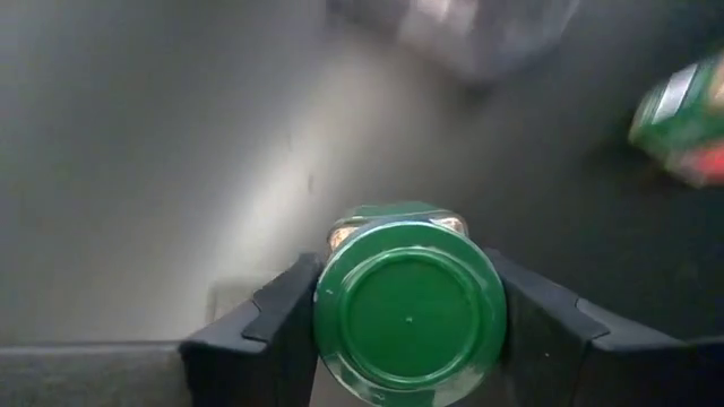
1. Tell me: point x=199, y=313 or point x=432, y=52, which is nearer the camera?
Point x=199, y=313.
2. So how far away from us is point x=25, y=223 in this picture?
Roughly 27.0 centimetres.
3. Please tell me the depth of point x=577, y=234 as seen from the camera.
Roughly 31.2 centimetres.
